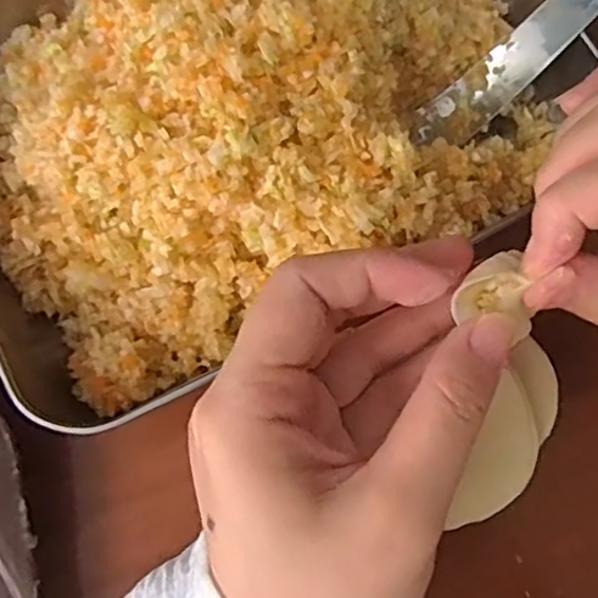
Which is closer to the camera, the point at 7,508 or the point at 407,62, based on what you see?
the point at 7,508

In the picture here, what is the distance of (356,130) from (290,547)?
14.6 cm

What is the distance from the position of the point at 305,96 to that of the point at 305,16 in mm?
28

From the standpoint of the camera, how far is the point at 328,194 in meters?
0.25

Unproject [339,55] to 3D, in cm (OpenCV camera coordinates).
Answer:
(1.5, -9.0, 24.3)

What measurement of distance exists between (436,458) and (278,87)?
143 mm

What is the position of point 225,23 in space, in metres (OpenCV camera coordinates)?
(-0.026, -0.101, 0.245)

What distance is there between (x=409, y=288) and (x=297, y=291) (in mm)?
33

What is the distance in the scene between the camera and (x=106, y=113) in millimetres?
246

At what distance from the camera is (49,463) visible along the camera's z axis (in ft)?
0.86

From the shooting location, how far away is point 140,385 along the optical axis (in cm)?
26.4

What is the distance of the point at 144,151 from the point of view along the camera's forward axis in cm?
24.3

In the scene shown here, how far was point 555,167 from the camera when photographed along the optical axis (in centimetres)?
19.5

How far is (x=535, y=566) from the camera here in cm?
26.2

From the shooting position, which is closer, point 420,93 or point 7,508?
point 7,508

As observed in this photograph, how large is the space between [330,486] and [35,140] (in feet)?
0.55

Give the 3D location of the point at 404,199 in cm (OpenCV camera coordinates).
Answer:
(4.0, -3.8, 25.1)

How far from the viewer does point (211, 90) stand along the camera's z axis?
23.2cm

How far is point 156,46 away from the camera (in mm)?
246

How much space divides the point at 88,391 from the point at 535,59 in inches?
8.66
